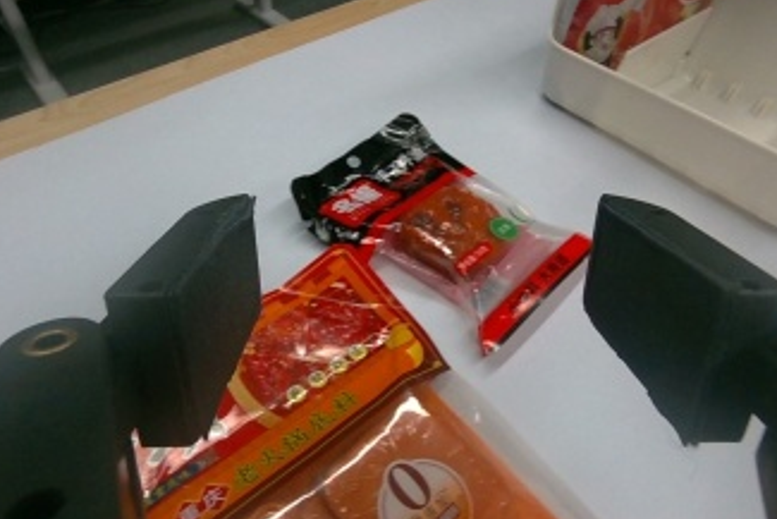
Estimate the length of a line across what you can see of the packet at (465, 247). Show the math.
Actual size ≈ 15.3 cm
Opposite edges: (338, 158), (542, 301)
Size in pixels = √((542 - 338)² + (301 - 158)²) = 249 px
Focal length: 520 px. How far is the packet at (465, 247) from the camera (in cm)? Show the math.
Depth = focal length × actual size / size in pixels = 520 × 15.3 / 249 = 32.0 cm
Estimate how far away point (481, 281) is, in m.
0.275
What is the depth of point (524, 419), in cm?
23.8
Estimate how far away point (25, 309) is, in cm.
26.1
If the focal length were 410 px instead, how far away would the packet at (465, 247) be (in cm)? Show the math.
Depth = focal length × actual size / size in pixels = 410 × 15.3 / 249 = 25.2 cm
